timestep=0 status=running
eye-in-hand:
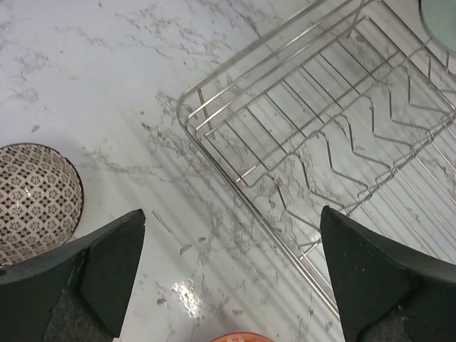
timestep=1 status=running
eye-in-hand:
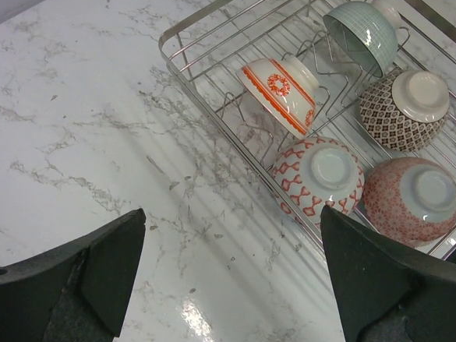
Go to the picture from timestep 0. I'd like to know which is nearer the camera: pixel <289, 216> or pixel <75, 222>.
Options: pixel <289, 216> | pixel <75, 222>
pixel <75, 222>
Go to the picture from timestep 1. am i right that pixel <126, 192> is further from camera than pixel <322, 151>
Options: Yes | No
Yes
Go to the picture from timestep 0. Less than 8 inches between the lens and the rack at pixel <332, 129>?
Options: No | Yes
No
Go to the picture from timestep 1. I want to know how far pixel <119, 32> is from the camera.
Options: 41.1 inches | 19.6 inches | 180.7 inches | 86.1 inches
19.6 inches
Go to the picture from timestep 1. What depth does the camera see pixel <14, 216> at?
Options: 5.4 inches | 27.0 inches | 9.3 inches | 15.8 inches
15.8 inches
